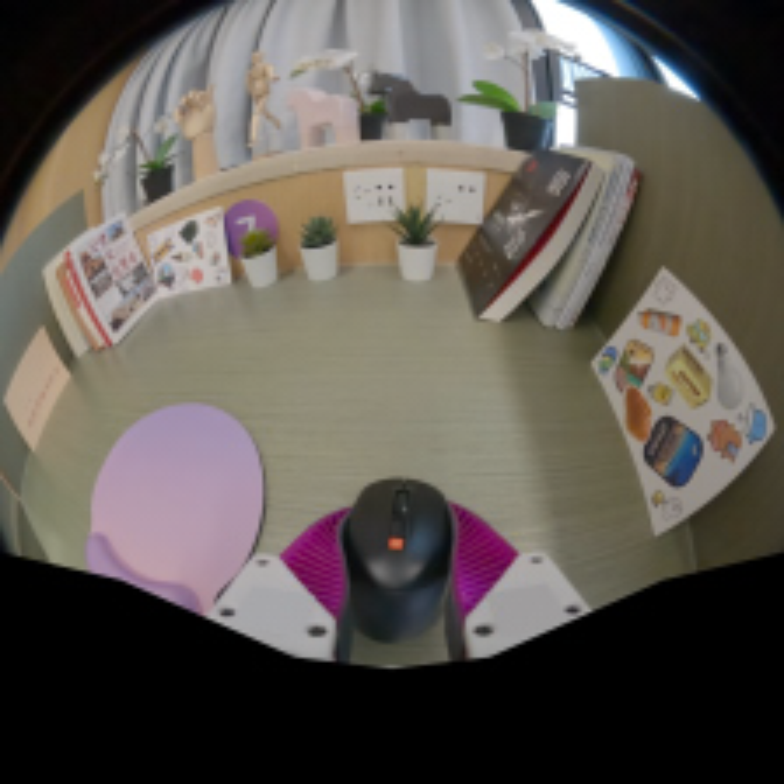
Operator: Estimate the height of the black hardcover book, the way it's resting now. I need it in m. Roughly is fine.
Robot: 0.21 m
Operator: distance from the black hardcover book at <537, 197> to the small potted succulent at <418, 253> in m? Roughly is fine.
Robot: 0.18 m
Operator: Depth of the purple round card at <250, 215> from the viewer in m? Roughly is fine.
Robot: 0.41 m
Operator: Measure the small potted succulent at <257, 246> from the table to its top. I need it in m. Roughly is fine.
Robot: 0.09 m
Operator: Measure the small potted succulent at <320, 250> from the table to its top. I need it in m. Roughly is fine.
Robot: 0.09 m
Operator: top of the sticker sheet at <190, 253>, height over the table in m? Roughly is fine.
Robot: 0.13 m
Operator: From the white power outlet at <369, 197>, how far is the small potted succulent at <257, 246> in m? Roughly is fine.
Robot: 0.19 m
